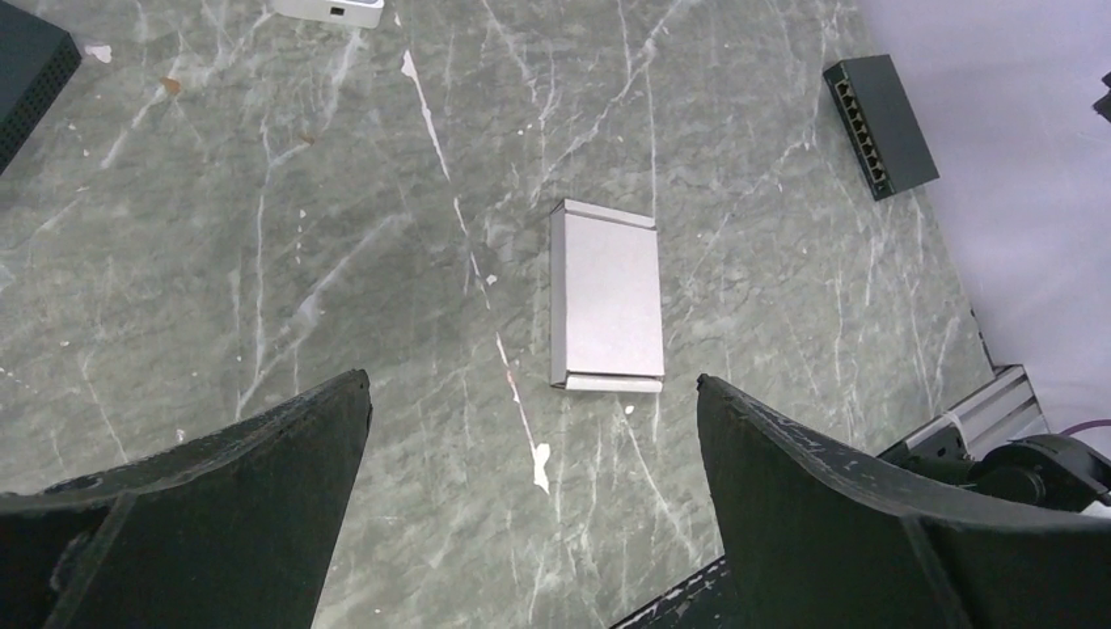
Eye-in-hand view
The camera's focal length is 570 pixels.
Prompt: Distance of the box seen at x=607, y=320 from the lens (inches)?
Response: 15.9 in.

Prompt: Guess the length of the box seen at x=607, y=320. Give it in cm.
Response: 13.5 cm.

